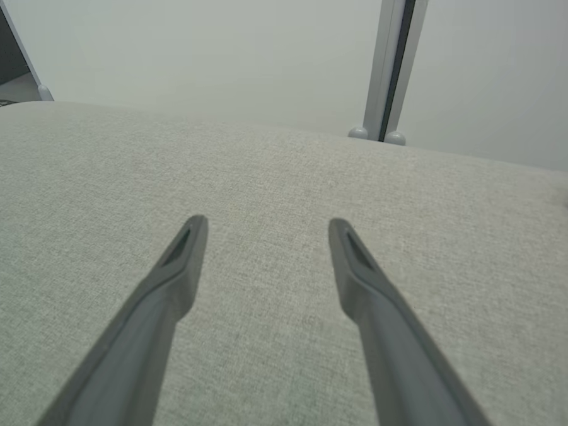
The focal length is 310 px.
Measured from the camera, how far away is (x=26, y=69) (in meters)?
1.831

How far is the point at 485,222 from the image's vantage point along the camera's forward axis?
22.8 centimetres

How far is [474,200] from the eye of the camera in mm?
250

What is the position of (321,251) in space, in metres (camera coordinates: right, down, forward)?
(0.024, 0.025, 0.203)

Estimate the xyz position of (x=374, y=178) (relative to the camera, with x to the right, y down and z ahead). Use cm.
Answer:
(7.9, -3.1, 27.4)

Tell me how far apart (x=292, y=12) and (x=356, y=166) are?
15.02 inches

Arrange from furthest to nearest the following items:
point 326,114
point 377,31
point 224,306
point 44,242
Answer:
point 326,114 > point 377,31 > point 44,242 > point 224,306

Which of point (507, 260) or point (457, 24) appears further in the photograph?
point (457, 24)

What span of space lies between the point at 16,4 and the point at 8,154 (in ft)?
2.427

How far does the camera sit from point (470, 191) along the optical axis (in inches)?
10.23

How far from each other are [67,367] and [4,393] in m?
0.032

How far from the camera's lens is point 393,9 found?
18.59 inches

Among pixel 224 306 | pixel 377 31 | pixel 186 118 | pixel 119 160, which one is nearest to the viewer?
pixel 224 306

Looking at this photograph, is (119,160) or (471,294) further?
(119,160)

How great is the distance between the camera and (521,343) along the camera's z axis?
0.158 m

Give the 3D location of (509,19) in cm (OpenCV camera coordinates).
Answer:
(31.8, -27.3, 42.8)

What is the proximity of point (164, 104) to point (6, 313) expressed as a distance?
685 mm

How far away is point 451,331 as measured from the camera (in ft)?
0.534

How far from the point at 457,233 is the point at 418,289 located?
0.064 meters

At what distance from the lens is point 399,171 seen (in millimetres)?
286

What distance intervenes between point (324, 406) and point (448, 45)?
0.538m

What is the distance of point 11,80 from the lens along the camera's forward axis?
173.4 cm
